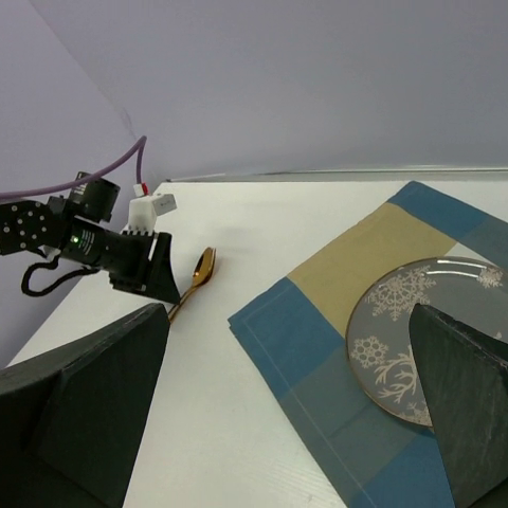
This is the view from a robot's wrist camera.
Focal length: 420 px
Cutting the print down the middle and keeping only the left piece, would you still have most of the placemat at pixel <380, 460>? no
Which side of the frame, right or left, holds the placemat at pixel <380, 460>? right
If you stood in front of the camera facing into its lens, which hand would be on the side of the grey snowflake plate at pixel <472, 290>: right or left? left
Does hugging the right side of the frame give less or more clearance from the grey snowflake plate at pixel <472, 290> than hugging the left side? less
